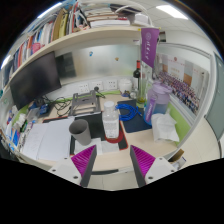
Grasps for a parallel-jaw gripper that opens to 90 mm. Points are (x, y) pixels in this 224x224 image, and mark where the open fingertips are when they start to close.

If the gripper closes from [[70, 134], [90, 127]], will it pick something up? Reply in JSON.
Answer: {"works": true}

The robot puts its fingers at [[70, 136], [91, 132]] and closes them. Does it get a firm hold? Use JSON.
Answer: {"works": true}

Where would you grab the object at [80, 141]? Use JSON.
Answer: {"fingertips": [[70, 135], [89, 126]]}

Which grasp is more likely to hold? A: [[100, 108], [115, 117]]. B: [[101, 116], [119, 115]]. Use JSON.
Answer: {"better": "A", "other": "slips"}

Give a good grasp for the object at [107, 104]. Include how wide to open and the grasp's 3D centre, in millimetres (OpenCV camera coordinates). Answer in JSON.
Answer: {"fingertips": [[101, 113], [119, 111]], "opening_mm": 61, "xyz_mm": [-8, 4, 296]}

